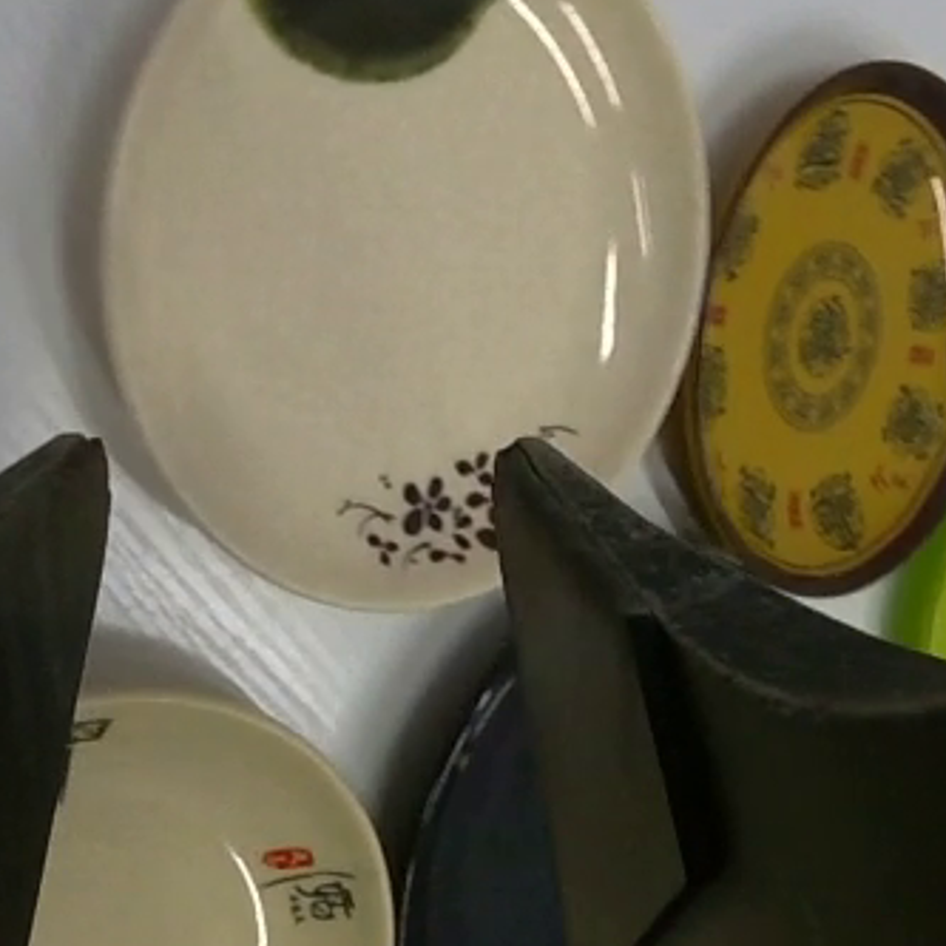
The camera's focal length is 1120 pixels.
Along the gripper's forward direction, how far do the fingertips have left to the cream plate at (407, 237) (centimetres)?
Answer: 8.6 centimetres more.
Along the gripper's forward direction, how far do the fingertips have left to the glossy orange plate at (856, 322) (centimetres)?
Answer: 12.8 centimetres more.
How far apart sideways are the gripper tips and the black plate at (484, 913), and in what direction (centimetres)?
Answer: It's 4.0 centimetres to the right.
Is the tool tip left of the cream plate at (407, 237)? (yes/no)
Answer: yes
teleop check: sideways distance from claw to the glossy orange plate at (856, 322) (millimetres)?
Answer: That's 158 millimetres to the right.
